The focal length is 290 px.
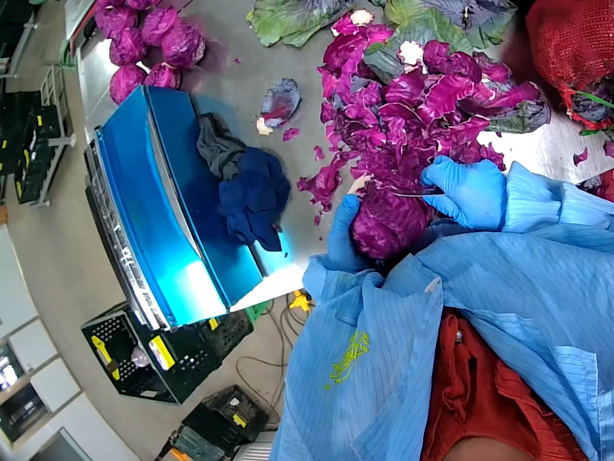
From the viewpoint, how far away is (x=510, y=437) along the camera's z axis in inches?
4.11

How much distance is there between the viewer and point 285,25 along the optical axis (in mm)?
496

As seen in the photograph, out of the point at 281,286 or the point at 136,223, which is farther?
the point at 281,286

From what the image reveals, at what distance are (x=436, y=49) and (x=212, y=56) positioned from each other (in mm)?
489

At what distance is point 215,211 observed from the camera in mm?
579

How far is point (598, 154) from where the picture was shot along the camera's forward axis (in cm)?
34.1

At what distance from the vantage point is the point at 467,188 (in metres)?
0.274

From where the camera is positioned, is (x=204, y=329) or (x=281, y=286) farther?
(x=204, y=329)

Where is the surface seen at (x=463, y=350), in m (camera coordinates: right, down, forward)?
(0.104, 0.080, 0.165)

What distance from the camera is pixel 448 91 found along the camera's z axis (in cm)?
40.5

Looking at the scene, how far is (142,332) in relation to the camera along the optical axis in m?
0.758

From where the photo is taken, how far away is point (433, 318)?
191 millimetres

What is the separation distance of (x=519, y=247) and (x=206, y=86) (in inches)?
26.69

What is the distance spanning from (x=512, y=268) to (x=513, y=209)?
80 mm

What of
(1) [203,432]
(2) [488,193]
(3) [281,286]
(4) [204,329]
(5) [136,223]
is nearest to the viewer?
(2) [488,193]

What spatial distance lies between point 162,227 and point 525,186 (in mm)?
593

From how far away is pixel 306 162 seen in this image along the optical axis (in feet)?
1.862

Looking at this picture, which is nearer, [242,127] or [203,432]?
[242,127]

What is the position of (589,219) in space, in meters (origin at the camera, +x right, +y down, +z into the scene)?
(0.312, -0.016, 0.211)

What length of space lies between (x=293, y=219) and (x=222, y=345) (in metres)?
0.743

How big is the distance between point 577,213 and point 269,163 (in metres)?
0.513

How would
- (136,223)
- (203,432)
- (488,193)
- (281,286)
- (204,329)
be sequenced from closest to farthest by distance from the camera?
1. (488,193)
2. (136,223)
3. (281,286)
4. (204,329)
5. (203,432)

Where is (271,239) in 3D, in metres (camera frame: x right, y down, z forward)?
(-0.073, 0.019, 0.608)
